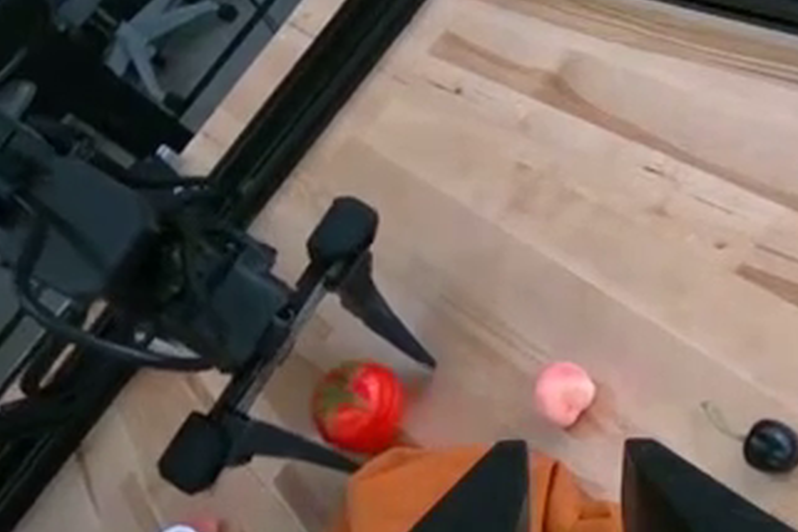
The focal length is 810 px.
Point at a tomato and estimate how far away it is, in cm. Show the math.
Location: (356, 406)
Edge pixels: (313, 399), (401, 413)
Size in the image = sqrt((401 - 313)**2 + (413 - 399)**2) = 89 px
Real size ~ 5.2 cm
Distance from the camera = focal length * real size / size in the image = 810 * 5.2 / 89 = 47.3 cm
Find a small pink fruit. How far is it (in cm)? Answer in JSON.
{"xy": [568, 391], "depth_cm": 41.7}
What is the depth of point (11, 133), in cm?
38.7
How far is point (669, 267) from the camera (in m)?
0.44
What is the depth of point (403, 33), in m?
0.68
